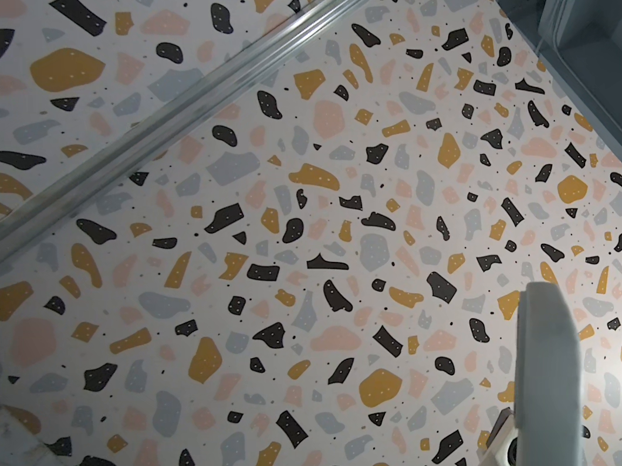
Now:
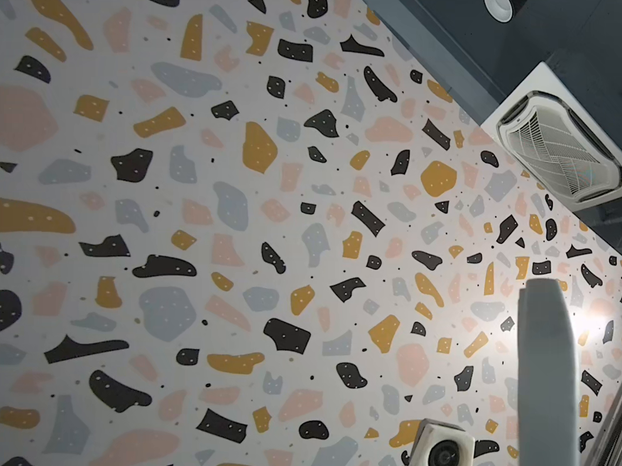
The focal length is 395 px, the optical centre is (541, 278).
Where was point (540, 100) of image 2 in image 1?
out of view
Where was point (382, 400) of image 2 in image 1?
[498, 358]
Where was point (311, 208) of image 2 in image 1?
[474, 198]
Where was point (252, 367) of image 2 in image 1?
[414, 304]
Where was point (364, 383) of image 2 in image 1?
[487, 339]
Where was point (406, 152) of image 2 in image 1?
[549, 166]
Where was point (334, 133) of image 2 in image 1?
[499, 146]
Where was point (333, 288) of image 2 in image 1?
[478, 259]
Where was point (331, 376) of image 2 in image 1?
[465, 326]
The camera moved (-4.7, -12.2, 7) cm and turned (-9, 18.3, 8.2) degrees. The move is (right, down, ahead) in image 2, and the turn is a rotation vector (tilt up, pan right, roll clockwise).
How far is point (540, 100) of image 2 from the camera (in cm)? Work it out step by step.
Same point in image 1: out of view, so can't triangulate
Estimated depth ≈ 230.1 cm
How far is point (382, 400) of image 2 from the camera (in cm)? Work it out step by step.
Same point in image 1: (498, 358)
Lens distortion: small, but non-square pixels can throw off triangulation
Estimated depth ≈ 60.7 cm
